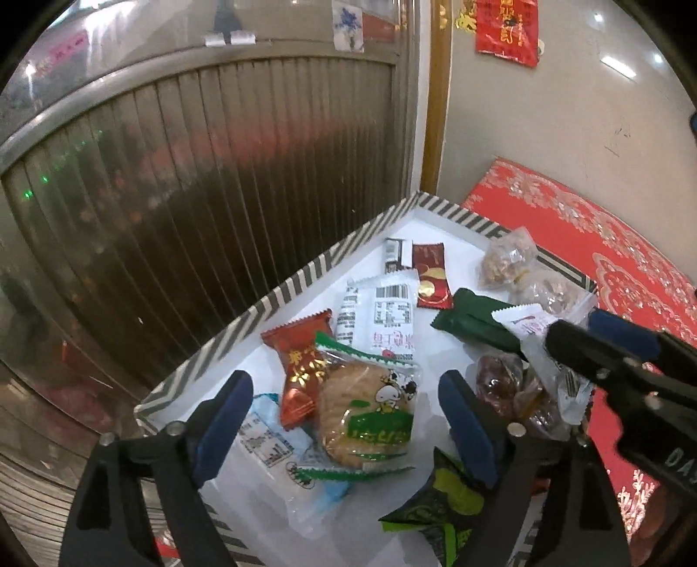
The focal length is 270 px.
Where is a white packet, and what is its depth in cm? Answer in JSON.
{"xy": [376, 313], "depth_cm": 17.5}
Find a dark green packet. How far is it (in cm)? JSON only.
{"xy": [468, 322], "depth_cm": 18.0}
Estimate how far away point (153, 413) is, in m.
0.127
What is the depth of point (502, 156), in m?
0.539
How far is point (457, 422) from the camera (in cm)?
8.6
